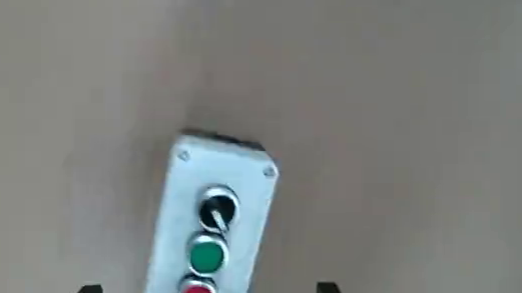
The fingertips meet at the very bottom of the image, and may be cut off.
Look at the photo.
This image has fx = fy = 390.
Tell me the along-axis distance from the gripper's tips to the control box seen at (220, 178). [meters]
Around 0.101 meters
